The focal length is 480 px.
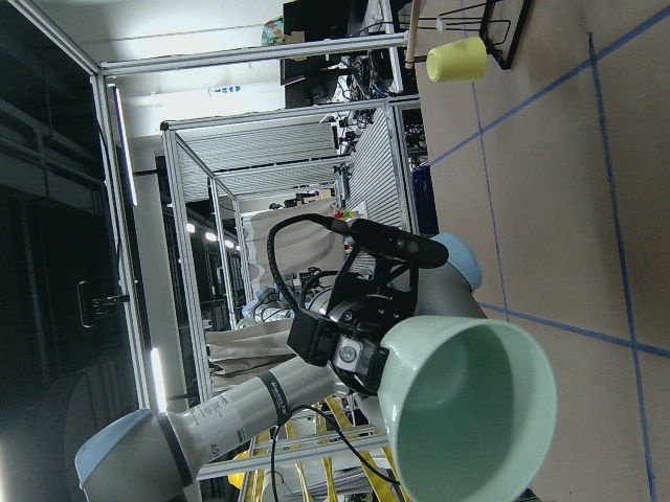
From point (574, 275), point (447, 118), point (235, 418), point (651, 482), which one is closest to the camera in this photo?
point (235, 418)

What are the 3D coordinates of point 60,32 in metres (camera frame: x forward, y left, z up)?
(1.131, 0.648, 0.509)

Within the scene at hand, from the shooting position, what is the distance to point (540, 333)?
93.1 centimetres

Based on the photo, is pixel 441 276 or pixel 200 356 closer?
pixel 441 276

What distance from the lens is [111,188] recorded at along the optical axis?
1333mm

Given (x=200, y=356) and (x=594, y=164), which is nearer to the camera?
(x=594, y=164)

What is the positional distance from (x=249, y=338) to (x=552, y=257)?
1.42 m

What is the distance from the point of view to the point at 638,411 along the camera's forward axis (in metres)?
0.68

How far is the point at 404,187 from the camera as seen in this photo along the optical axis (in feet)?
6.82

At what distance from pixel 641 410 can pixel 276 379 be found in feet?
1.67

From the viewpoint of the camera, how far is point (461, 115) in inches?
45.74

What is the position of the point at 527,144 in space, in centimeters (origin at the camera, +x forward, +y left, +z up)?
(87.7, -34.6, 19.0)

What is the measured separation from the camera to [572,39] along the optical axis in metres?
0.70

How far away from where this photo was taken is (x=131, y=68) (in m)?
1.33

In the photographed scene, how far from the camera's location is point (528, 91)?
845 millimetres

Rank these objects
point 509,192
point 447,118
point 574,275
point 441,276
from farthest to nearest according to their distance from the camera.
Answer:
1. point 447,118
2. point 509,192
3. point 574,275
4. point 441,276

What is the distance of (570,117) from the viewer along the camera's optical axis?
0.74 m

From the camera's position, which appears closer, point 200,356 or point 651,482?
point 651,482

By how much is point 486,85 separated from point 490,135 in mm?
103

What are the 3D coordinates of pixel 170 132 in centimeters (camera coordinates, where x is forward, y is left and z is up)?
(196.6, 67.5, 47.7)

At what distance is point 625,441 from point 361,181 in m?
2.23

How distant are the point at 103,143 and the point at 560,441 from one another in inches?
51.96

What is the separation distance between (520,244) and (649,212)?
35.6 cm
